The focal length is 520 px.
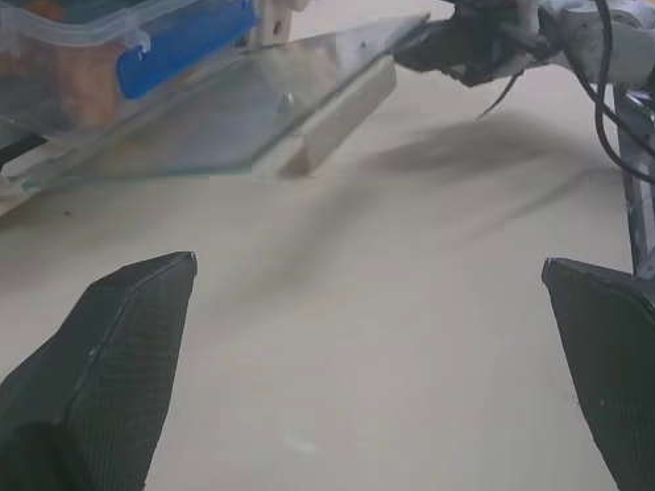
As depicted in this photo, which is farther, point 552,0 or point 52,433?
point 552,0

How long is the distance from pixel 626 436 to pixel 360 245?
0.22 m

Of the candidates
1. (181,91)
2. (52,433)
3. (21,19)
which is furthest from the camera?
(181,91)

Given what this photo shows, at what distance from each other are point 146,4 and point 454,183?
214 millimetres

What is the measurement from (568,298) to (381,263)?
0.635ft

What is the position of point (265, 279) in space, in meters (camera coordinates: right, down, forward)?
(-0.031, 0.017, 0.261)

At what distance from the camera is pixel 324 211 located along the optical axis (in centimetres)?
30.9

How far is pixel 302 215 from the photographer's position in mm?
304

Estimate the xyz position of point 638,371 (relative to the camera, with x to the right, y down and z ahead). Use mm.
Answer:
(42, 17, 70)

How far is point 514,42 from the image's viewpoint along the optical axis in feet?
1.12

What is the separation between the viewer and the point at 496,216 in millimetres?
333

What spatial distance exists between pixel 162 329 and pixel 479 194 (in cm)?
29.8

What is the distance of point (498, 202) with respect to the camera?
1.130ft

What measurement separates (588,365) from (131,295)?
0.07m

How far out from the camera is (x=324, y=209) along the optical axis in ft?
1.02

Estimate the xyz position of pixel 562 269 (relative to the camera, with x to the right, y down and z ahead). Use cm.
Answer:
(4.3, 0.4, 9.4)

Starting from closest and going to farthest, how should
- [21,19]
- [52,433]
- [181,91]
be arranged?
1. [52,433]
2. [21,19]
3. [181,91]

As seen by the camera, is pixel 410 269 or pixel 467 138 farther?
pixel 467 138

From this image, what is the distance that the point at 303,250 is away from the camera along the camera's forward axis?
0.921 ft

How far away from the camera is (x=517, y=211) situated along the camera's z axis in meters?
0.34

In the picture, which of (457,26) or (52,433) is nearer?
(52,433)

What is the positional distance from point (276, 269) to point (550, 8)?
0.26 metres

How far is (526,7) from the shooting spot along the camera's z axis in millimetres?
324
